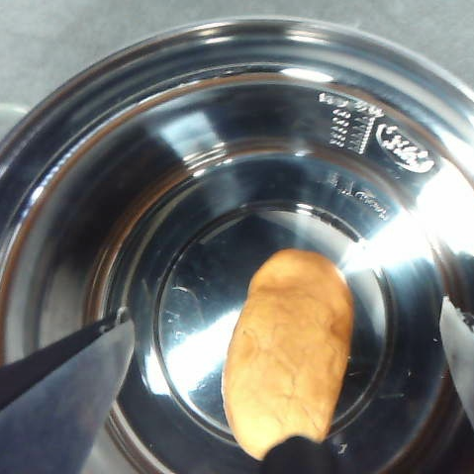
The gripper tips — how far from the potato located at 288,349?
50 millimetres
